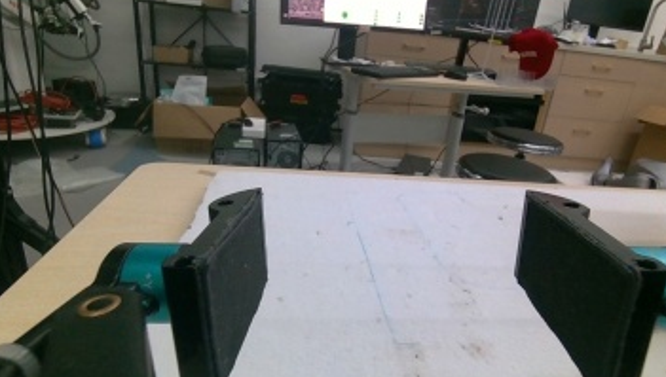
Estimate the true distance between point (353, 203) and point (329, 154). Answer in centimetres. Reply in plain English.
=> Point (353, 203) and point (329, 154) sit about 238.2 cm from each other.
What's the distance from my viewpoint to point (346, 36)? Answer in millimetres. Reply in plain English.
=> Point (346, 36) has a depth from the camera of 1825 mm.
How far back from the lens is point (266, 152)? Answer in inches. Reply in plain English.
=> From where the picture was taken, point (266, 152) is about 68.4 in away.
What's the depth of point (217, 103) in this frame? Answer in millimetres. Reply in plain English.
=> From the lens, point (217, 103) is about 2692 mm away.
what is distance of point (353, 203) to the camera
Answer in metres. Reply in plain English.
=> From where the picture was taken, point (353, 203) is about 0.393 m away.
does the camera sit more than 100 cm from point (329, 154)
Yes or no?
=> Yes.
